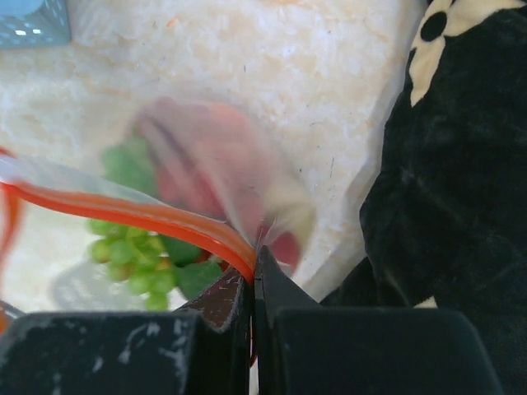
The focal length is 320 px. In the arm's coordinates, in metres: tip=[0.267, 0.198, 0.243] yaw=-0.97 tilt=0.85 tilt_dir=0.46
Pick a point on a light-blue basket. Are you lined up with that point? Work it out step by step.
Light-blue basket: at (30, 22)
Spot straight below the gripper: (225, 210)
Error right in the image: about -0.164 m
Error up in the image: about 0.159 m
Image right, in the arm's axes = (cos(yaw), sin(yaw)) = (cos(-0.97), sin(-0.97)) = (0.565, -0.825)
Image up, in the arm's axes = (-sin(yaw), cos(yaw)) = (0.825, 0.565)
Move = error right * image right + error up * image up = -0.164 * (0.565, -0.825) + 0.159 * (0.825, 0.565) = (0.039, 0.225) m
Goal = tip + move = (0.267, 0.198) + (0.039, 0.225) = (0.306, 0.423) m
Distance to move = sqrt(0.039^2 + 0.225^2) = 0.228 m
Lined up (within 0.02 m)? 0.228 >= 0.02, so no
